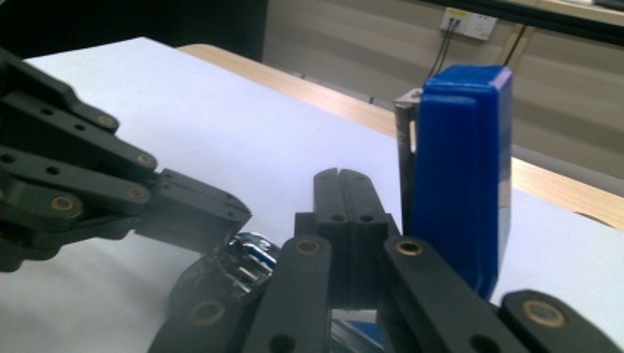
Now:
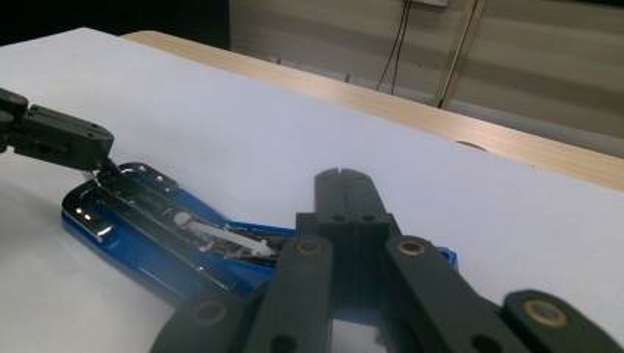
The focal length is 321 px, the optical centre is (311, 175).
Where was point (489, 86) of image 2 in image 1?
[522, 124]
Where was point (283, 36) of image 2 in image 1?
[314, 53]
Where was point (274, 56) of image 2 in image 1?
[299, 71]
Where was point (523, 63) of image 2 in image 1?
[561, 105]
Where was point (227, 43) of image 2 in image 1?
[260, 55]
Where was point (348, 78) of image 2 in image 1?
[371, 100]
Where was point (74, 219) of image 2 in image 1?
hidden
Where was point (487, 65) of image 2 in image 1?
[523, 103]
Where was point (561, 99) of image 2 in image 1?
[598, 144]
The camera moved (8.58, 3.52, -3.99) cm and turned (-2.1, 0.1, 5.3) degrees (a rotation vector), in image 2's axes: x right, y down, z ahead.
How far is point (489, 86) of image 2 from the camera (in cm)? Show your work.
Match in image 1: (522, 124)
Lens distortion: small
Without the rotation = (522, 124) rotated by (2.1, -0.1, -5.3) degrees = (517, 93)
Shift in x = 517 - 489 = 28 px
Pixels from centre = 517 - 311 = 206 px
Depth = (focal length × move right - pixels from centre × move ahead) / shift = (321 × 8.58 - 206 × (-3.99)) / 28 = (2754.18 - (-821.94)) / 28 = 3576.12 / 28 = 127.7 cm
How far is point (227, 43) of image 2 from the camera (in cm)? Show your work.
Match in image 1: (260, 55)
Lens distortion: small
Without the rotation = (260, 55) rotated by (2.1, -0.1, -5.3) degrees = (247, 47)
Shift in x = 247 - 227 = 20 px
Pixels from centre = 247 - 311 = -64 px
Depth = (focal length × move right - pixels from centre × move ahead) / shift = (321 × 8.58 - (-64) × (-3.99)) / 20 = (2754.18 - 255.36) / 20 = 2498.82 / 20 = 124.9 cm
